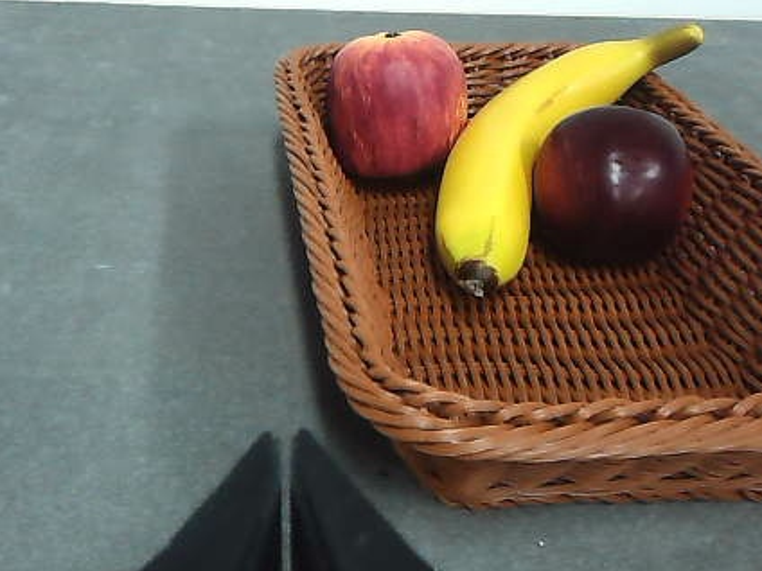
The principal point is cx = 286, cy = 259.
Prompt: Could you estimate the x, y, z coordinates of the banana relative to the camera? I'd like them in centimeters, and the axes are x right, y down, z forward.
Response: (8.5, -3.4, 34.6)

Prompt: Give the 3D coordinates of the red apple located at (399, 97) relative to the camera origin, in centimeters, with the axis convention x right, y down, z forward.
Response: (5.3, -7.5, 37.8)

